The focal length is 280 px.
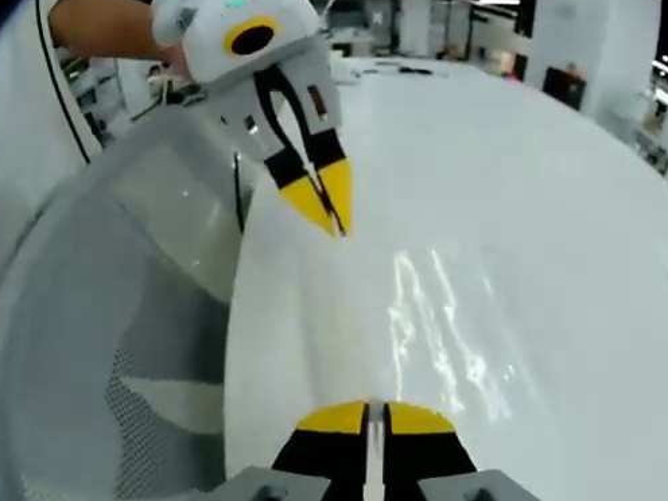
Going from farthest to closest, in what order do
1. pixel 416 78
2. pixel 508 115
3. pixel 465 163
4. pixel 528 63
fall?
pixel 528 63
pixel 416 78
pixel 508 115
pixel 465 163

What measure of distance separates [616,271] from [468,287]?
223mm

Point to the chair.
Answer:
[103,350]

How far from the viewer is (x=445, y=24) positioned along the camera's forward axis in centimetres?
354.4

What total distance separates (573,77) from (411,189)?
2.42 meters

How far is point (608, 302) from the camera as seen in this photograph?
194 millimetres

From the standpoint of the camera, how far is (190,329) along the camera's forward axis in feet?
0.83

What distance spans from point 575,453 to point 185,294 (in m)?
0.39

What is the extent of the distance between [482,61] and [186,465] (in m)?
5.53

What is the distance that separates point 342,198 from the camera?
7.12 inches

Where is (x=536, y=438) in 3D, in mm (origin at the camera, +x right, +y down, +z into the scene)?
(139, 134, 130)

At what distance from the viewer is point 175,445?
14.7cm

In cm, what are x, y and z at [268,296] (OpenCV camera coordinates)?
(-5.8, 4.0, 24.3)

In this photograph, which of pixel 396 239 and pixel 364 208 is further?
pixel 364 208

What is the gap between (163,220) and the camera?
30.1 centimetres

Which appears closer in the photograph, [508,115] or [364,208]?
[364,208]

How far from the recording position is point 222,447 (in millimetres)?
169

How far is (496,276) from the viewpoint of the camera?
0.774ft
